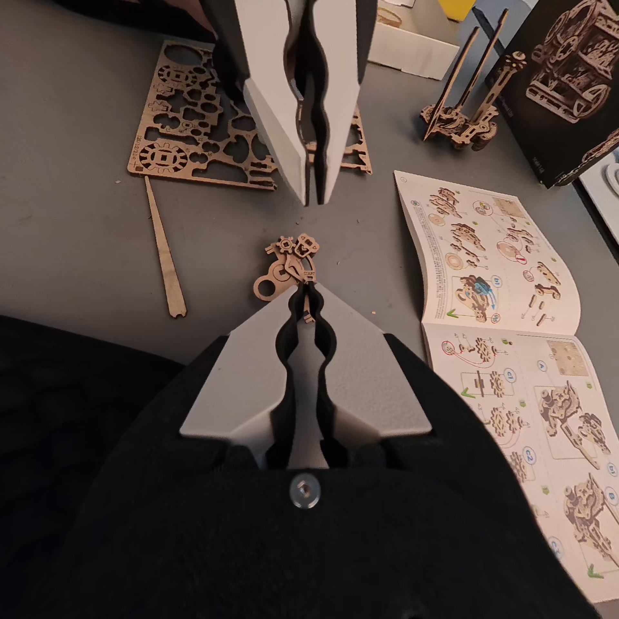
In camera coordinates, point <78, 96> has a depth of 19.2 cm.
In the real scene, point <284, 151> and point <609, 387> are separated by 29.3 cm, point to point.
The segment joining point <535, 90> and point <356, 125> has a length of 22.9 cm.
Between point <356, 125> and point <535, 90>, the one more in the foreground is point <356, 125>.
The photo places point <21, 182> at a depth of 15.7 cm.
